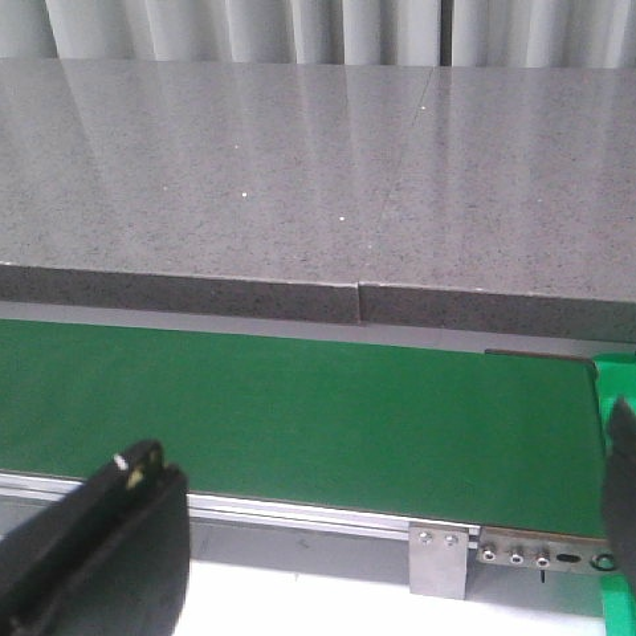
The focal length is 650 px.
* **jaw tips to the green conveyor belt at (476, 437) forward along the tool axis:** 0.264 m
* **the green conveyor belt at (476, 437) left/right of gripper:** right
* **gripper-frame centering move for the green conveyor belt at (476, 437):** right by 0.059 m / down by 0.157 m
